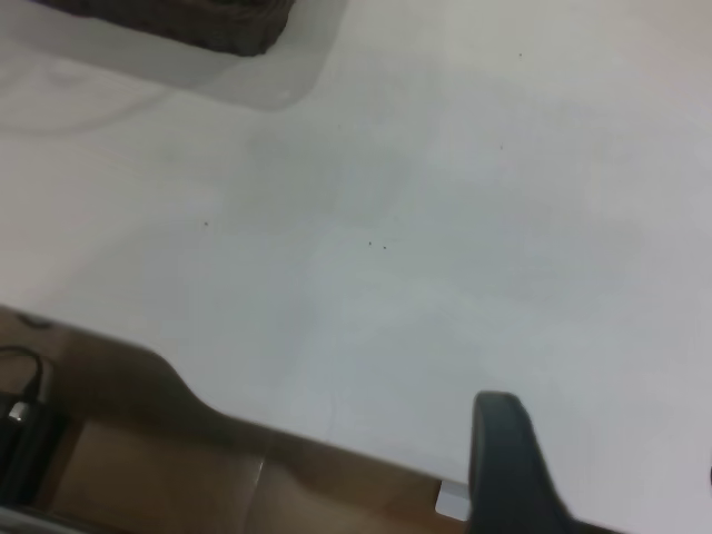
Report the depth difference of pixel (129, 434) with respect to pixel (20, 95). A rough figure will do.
870 millimetres.
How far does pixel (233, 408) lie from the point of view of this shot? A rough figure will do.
405 millimetres.
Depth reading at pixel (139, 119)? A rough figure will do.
465 millimetres.
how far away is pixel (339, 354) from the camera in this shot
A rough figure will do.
415 millimetres.
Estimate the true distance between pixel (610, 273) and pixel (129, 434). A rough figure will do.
1133 millimetres.
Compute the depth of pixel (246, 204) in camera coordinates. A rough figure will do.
446 millimetres.
